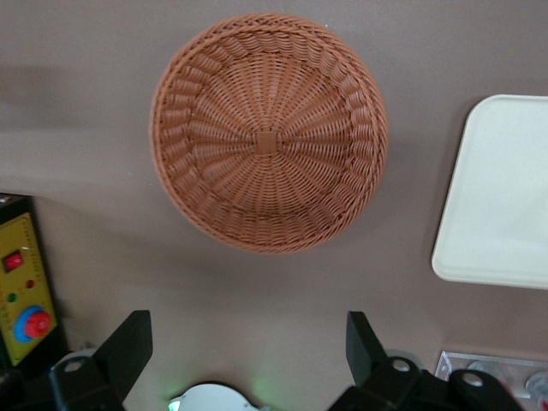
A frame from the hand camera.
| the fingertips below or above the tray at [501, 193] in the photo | below |
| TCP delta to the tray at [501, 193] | right: 13 inches, then up: 1 inch, then forward: 12 inches |
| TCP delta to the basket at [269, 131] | right: 0 inches, then up: 4 inches, then forward: 12 inches |
